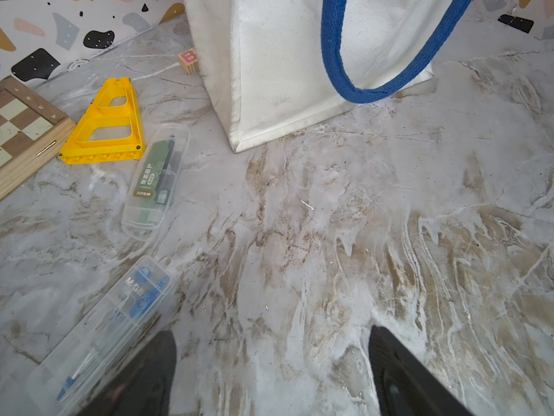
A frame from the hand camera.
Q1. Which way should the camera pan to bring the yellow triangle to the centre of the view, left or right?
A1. left

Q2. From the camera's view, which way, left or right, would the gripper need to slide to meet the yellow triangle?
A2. left

